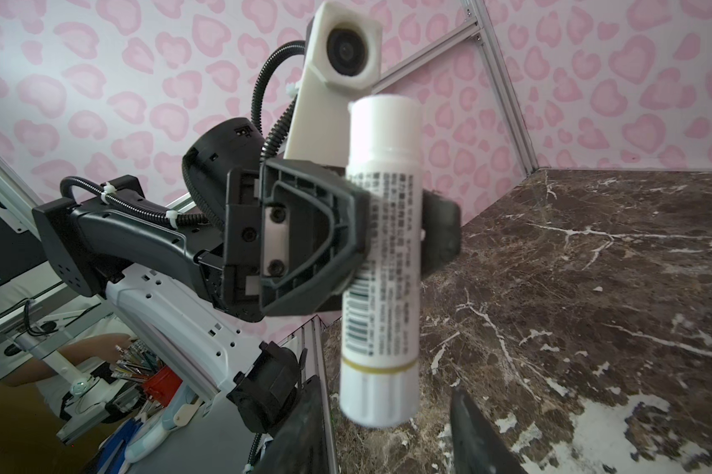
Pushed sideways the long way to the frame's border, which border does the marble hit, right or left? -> left
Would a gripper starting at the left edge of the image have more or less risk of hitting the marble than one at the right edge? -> less
